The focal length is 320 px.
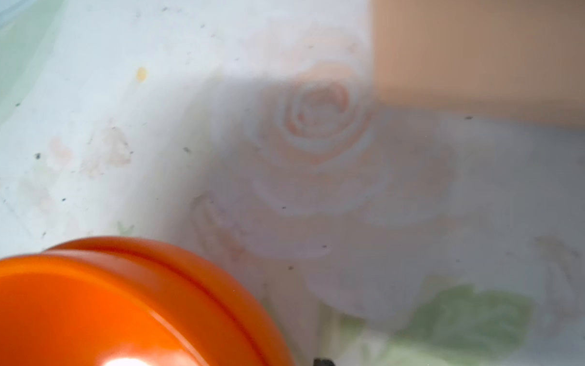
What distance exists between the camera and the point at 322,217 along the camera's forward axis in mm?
134

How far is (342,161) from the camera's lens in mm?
133

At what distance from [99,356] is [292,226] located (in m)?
0.079

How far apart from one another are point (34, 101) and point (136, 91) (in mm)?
64

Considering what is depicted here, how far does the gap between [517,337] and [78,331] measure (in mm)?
147

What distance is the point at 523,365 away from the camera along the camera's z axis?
0.118 metres

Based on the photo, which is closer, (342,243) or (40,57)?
(342,243)

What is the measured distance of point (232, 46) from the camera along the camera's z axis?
0.472ft

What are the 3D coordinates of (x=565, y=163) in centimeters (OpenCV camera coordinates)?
(9.4, -0.6, 11.6)

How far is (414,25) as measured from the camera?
0.415 ft

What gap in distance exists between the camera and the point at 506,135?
0.394 feet

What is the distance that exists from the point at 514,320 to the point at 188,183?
0.453 feet

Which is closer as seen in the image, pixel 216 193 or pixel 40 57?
pixel 216 193

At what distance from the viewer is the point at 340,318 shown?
13.2 centimetres

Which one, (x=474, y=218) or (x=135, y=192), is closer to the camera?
(x=474, y=218)

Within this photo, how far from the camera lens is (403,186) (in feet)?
0.419

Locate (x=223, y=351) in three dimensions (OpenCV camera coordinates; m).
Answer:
(-0.014, 0.031, 0.063)

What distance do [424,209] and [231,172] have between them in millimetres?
80

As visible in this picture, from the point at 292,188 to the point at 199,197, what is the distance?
0.144ft

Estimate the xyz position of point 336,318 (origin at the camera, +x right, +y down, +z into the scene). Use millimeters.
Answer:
(17, 51, 133)

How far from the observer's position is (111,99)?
0.518ft
